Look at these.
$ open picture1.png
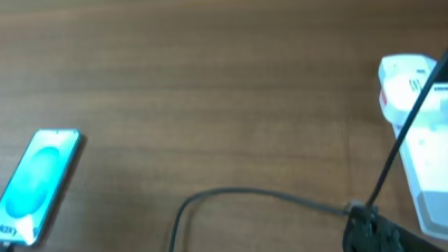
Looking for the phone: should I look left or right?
Left.
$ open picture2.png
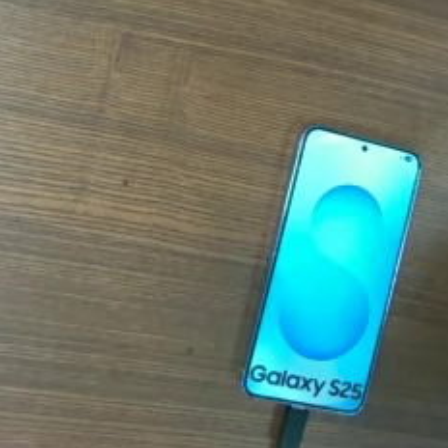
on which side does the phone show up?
Right.
